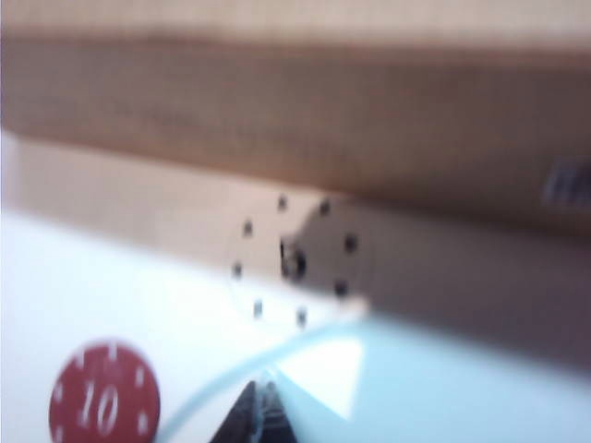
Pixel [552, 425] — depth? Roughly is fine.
roughly 83 millimeters
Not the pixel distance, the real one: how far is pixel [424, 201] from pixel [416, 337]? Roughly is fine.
roughly 31 millimeters
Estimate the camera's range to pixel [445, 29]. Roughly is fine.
roughly 39 millimeters
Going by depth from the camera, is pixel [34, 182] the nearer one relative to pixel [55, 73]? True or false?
false
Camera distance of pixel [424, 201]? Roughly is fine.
roughly 90 millimeters
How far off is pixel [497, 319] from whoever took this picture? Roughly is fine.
roughly 90 millimeters
